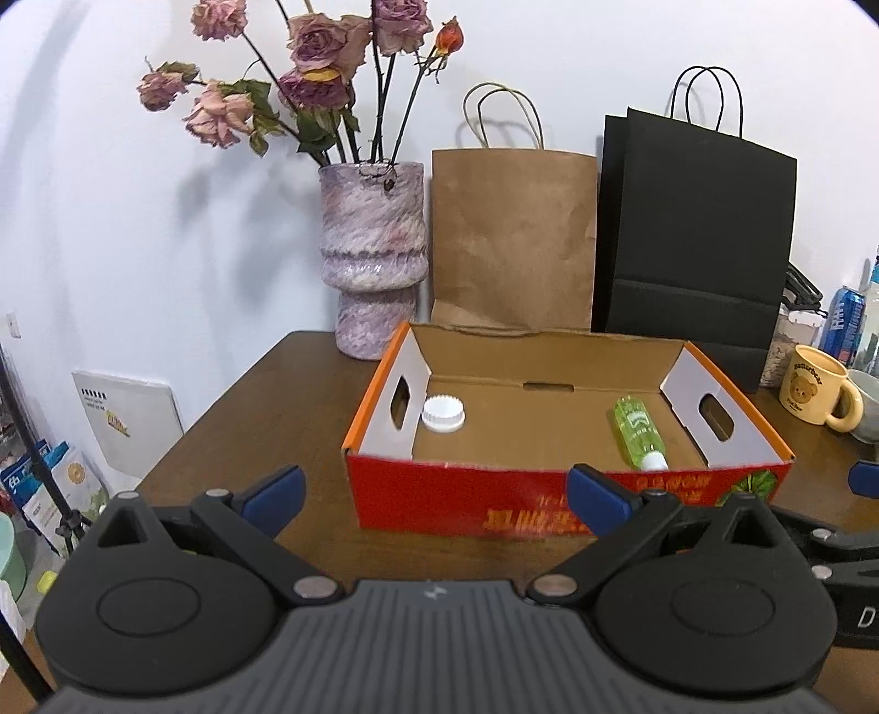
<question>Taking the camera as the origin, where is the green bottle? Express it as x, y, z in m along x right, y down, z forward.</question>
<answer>(0.178, 0.056, 0.324)</answer>
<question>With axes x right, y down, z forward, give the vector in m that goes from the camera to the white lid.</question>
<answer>(0.007, 0.043, 0.373)</answer>
